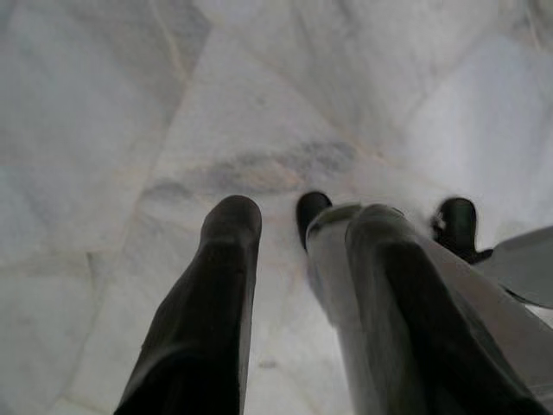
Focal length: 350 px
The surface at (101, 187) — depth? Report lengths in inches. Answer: 24.7 in from the camera.
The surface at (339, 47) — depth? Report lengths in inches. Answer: 23.9 in from the camera.
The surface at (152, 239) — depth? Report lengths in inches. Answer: 24.9 in from the camera.
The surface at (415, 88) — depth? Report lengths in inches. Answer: 24.1 in from the camera.
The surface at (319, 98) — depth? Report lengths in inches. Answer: 24.1 in from the camera.
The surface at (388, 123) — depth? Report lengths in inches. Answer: 24.2 in from the camera.
